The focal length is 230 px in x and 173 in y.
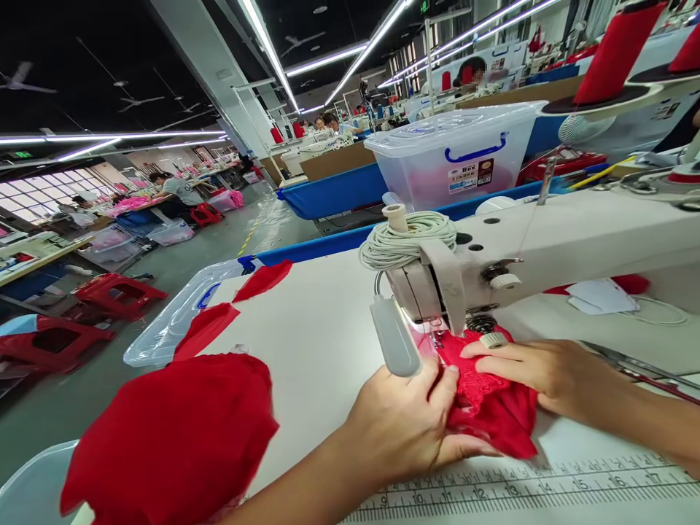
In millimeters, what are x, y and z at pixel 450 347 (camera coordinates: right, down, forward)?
(132, 148, 309)

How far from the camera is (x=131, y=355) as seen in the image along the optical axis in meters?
0.680

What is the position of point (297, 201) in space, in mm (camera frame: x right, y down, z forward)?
(-359, -556, 1562)

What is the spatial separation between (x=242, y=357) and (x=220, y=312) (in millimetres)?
207

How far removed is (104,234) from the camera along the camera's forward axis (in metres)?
4.917

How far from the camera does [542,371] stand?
0.660ft

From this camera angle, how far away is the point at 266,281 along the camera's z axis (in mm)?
572

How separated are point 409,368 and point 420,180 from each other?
0.748 meters

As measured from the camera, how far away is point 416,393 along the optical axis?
8.82 inches

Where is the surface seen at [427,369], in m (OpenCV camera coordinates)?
(0.083, 0.153, 0.253)

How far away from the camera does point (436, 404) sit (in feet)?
0.729

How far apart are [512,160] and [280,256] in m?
0.822

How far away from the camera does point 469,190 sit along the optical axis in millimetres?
771

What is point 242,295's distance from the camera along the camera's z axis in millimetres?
548

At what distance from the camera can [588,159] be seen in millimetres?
1483

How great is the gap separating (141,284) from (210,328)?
291.8cm

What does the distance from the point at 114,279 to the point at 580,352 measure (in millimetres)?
3183
